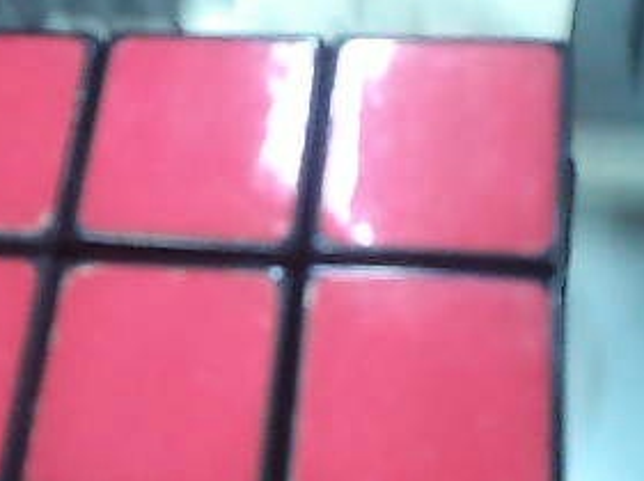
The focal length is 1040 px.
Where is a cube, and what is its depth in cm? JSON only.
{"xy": [425, 434], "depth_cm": 6.8}
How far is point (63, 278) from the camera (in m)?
0.08
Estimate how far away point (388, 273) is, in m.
0.07
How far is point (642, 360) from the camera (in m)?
0.28
